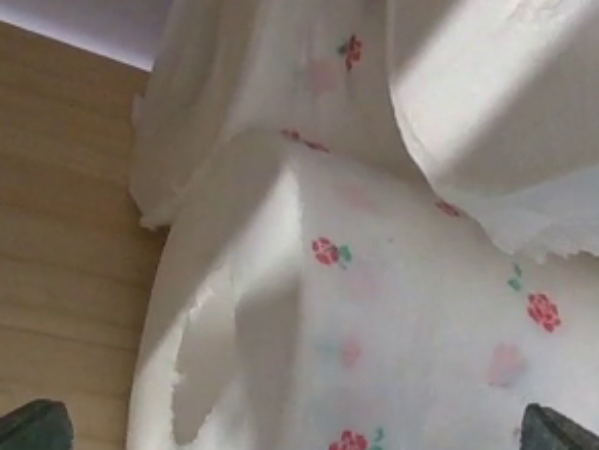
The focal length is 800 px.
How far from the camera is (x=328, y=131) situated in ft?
0.675

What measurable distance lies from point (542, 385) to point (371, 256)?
0.047 m

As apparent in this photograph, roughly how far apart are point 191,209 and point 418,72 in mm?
83

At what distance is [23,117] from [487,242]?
17.3cm

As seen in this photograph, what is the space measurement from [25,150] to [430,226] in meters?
0.156

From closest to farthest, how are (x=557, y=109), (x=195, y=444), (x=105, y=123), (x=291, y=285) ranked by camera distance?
(x=557, y=109), (x=291, y=285), (x=195, y=444), (x=105, y=123)

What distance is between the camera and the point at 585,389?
16.7 cm

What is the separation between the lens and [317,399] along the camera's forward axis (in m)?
0.139

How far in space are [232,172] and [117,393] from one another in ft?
0.266

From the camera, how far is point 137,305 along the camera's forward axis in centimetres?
25.0

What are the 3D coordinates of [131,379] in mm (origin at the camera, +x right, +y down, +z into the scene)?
(-49, 46, 234)

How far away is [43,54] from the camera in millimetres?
299

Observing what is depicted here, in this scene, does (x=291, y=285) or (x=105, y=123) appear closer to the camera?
(x=291, y=285)

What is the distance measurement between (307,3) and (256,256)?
7.8 cm

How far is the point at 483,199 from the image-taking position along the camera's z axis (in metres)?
0.124

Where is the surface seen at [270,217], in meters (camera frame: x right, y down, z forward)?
(-0.006, -0.001, 0.163)

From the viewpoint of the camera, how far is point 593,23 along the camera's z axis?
11.2 cm

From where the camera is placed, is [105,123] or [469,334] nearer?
[469,334]

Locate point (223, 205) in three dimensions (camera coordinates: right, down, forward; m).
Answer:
(-0.018, -0.004, 0.191)

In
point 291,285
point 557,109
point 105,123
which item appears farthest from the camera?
point 105,123

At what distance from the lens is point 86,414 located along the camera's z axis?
0.728ft

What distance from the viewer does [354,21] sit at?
214 mm
